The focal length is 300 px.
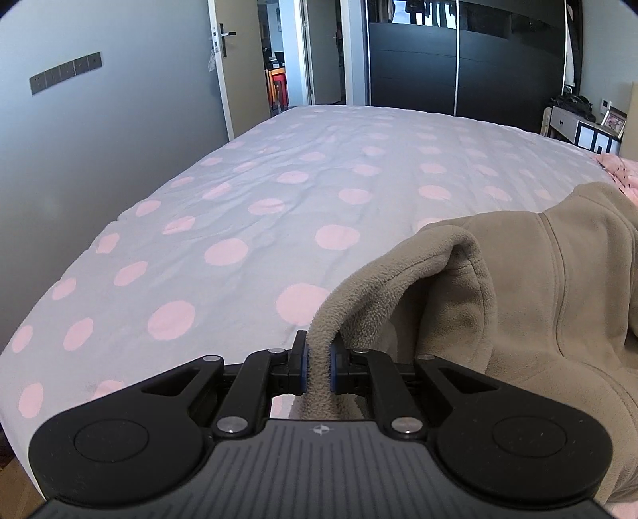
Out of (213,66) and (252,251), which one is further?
(213,66)

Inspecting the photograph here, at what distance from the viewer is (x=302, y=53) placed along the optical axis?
2807mm

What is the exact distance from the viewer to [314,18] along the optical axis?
264.7 centimetres

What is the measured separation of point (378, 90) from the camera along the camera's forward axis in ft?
6.719

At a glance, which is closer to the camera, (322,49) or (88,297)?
(88,297)

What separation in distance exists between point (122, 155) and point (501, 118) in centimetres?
253.9

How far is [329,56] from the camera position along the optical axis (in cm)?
314.3

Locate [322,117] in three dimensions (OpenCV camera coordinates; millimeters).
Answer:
(-6, -643, 1184)

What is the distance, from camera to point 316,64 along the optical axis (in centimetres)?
305.3

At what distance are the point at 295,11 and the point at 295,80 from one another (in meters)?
0.910

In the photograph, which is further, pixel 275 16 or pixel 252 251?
pixel 275 16

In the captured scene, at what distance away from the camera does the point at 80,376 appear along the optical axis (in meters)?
0.298

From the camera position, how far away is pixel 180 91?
140.9 cm

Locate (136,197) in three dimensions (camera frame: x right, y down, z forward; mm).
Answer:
(-1024, -372, 1365)

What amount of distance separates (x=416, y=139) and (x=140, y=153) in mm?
1380

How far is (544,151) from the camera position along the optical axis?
911 millimetres

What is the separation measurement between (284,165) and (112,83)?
116.7 cm

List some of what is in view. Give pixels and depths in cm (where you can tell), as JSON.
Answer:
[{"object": "tan fleece", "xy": [499, 304]}, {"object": "polka-dot bed", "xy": [259, 224], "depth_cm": 54.7}]
